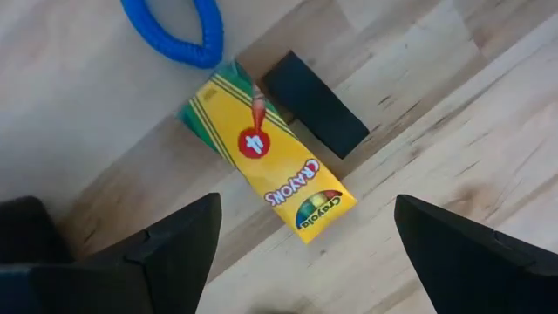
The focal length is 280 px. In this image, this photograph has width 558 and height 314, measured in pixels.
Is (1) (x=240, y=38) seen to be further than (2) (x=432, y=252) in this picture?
Yes

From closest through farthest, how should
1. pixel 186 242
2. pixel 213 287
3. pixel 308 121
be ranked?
pixel 186 242 < pixel 308 121 < pixel 213 287

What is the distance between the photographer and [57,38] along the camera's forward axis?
0.425ft

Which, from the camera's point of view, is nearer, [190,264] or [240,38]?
[190,264]

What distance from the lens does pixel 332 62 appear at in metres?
0.15

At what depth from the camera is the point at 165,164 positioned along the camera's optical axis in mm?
150

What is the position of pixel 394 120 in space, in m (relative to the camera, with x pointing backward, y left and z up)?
(-0.158, -0.064, 0.022)

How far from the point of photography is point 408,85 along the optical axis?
15.4cm

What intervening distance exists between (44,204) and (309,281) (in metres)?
0.16

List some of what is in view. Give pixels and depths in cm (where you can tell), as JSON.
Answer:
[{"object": "blue band", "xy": [174, 39]}, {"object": "yellow crayon packet", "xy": [270, 161], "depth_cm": 13.7}]

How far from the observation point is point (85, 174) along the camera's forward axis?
0.15 meters

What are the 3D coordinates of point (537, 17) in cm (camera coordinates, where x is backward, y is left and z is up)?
(-15.2, -13.9, 7.7)

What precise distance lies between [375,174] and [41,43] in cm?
18.1

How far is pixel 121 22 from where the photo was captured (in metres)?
0.13

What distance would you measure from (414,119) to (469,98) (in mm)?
34

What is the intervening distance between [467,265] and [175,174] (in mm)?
133

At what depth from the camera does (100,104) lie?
0.14 metres

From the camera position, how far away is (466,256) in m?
0.07
